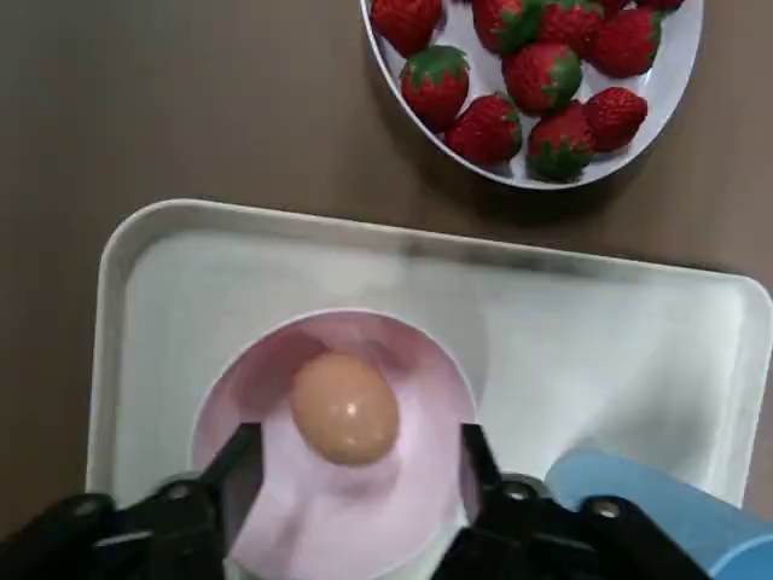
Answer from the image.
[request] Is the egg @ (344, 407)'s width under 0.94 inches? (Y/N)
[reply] N
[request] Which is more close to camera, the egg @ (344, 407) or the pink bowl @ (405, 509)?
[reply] Looking at the egg @ (344, 407) and the pink bowl @ (405, 509), what sits nearer the lens is the egg.
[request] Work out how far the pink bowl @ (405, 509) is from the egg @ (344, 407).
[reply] The direct distance between the pink bowl @ (405, 509) and the egg @ (344, 407) works out to 9.0 centimetres.
